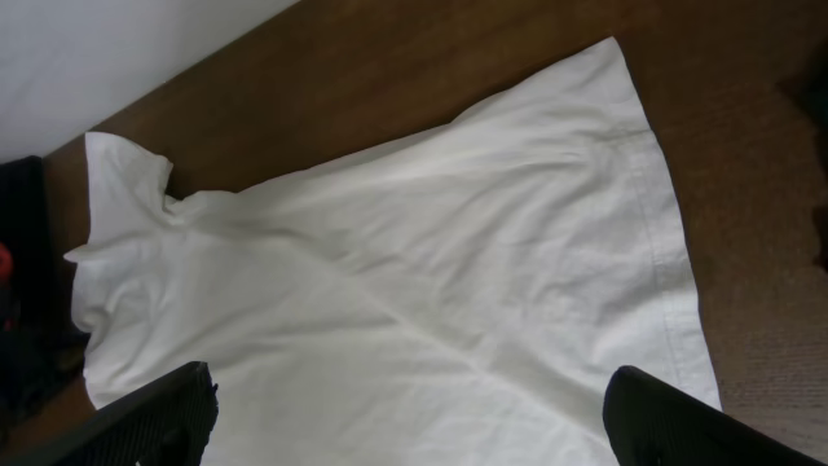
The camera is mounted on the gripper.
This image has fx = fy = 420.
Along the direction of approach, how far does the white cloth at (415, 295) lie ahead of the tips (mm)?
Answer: ~211 mm
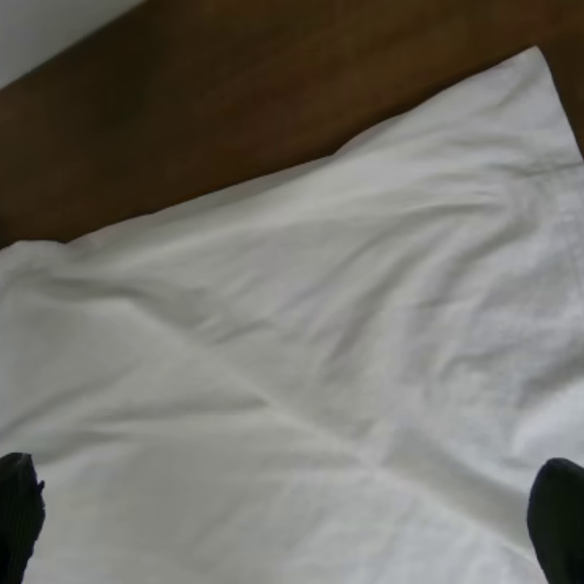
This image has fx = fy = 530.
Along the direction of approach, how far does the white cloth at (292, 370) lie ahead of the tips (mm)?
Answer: ~211 mm
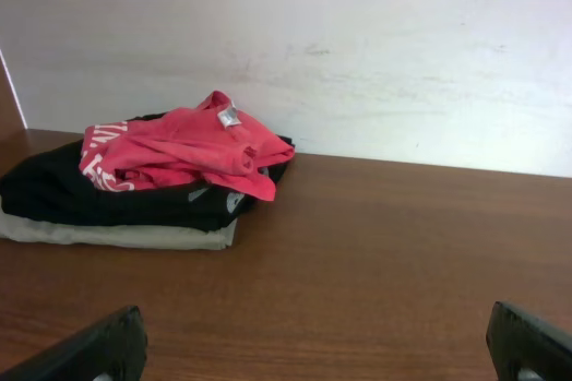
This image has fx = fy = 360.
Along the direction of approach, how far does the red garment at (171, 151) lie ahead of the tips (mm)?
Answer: ~311 mm
